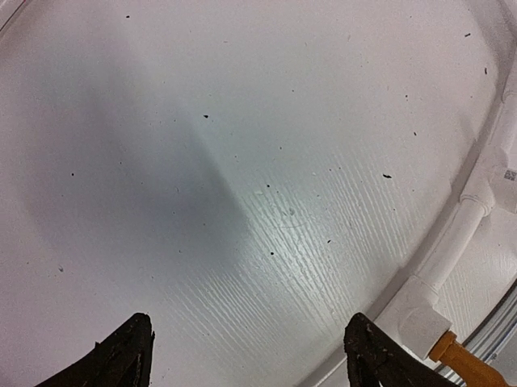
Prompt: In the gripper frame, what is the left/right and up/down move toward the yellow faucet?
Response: right 5.8 inches, down 3.3 inches

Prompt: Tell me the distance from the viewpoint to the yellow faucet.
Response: 5.7 inches

